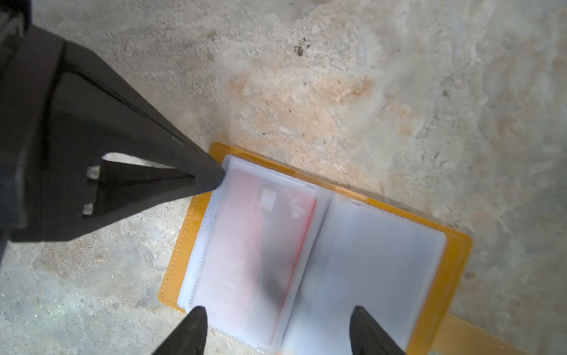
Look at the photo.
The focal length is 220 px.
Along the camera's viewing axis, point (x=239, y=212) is 5 inches out.
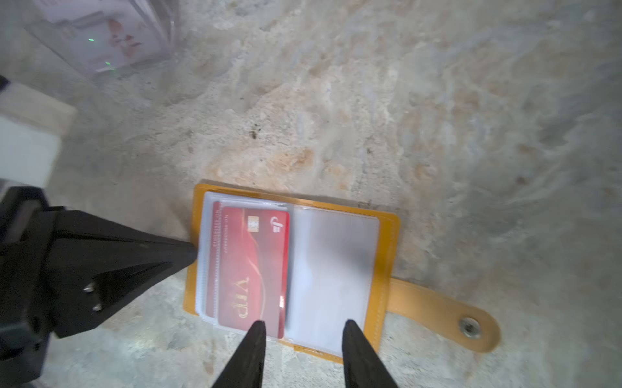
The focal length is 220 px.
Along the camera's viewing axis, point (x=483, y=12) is 5 inches out.
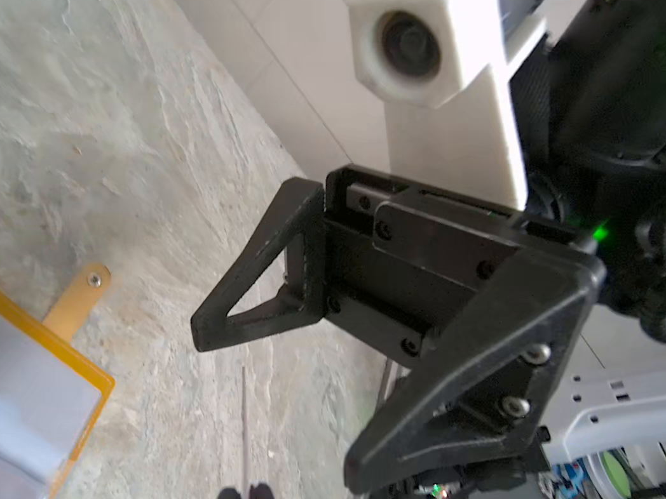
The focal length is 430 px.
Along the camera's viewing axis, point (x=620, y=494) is 33 inches out.
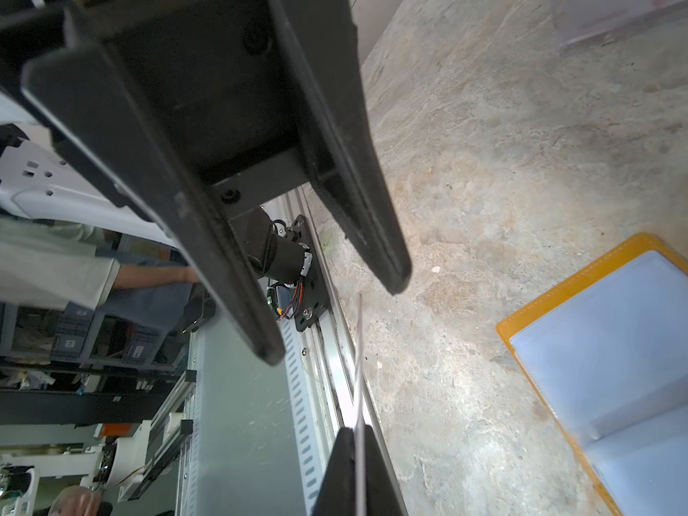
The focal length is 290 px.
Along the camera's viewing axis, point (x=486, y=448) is 8 inches out.
